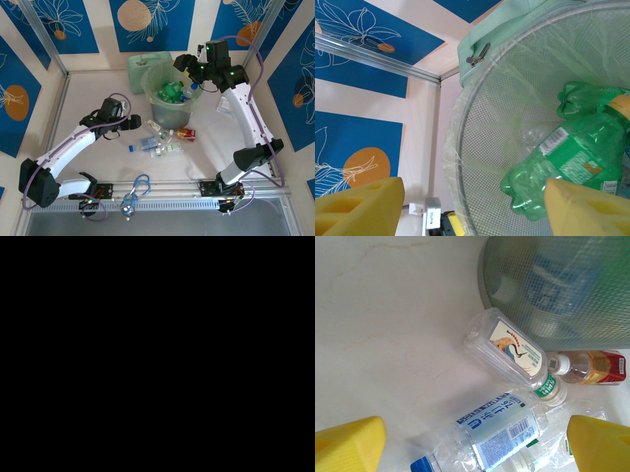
[INFO] end effector to the green bottle at x=566, y=162 axial (centimeters): 9.0
[INFO] finger-to-bin at x=462, y=147 gap (centimeters): 16.8
[INFO] the green bottle at x=566, y=162 left-right relation to gripper: right
